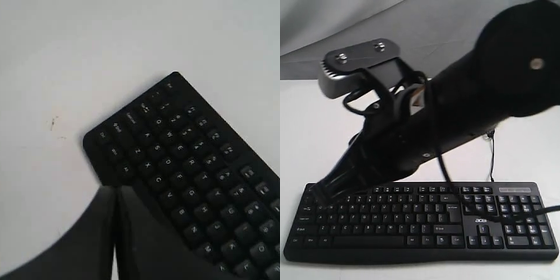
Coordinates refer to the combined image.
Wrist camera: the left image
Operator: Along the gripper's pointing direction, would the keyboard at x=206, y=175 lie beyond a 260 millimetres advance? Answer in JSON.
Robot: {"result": false}
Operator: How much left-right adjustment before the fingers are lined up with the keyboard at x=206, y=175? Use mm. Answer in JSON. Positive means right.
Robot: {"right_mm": 92}
